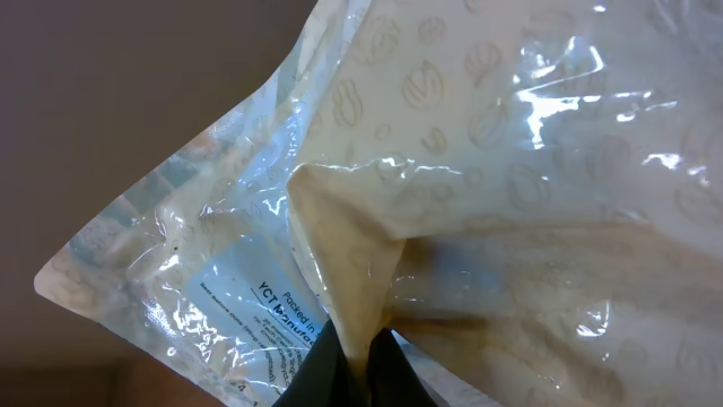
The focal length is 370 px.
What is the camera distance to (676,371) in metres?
0.113

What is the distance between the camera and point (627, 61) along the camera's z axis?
0.307 feet

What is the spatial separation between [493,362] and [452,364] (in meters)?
0.014

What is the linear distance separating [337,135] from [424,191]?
3.2cm

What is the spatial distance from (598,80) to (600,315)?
72 millimetres

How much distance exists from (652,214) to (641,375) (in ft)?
0.177

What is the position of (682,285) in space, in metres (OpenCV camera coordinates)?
(0.095, 0.024, 0.106)

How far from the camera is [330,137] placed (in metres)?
0.114

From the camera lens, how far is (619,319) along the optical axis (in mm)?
114

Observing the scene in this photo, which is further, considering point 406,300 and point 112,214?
point 112,214

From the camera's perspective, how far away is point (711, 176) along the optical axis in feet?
0.313

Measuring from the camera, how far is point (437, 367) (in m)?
0.129

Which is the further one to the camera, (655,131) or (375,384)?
(655,131)

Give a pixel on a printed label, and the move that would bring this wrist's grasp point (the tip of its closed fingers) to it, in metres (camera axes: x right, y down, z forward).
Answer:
[266,300], offset (-0.033, 0.000, 0.037)

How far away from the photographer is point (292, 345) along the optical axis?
130 mm

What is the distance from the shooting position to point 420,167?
107 millimetres

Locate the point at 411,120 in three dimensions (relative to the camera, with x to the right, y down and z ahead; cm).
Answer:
(1.6, -2.4, 10.7)

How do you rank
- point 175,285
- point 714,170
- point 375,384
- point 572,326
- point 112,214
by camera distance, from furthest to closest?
point 112,214 > point 175,285 > point 572,326 > point 714,170 > point 375,384

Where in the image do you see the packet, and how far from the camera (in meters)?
[475,170], 0.105 meters
